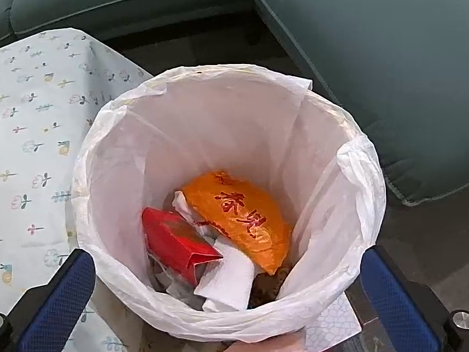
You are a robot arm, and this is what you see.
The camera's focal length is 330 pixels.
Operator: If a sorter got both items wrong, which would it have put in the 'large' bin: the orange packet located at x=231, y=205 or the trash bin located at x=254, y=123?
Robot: The orange packet
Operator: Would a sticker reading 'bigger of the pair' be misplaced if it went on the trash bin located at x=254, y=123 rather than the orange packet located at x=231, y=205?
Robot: No
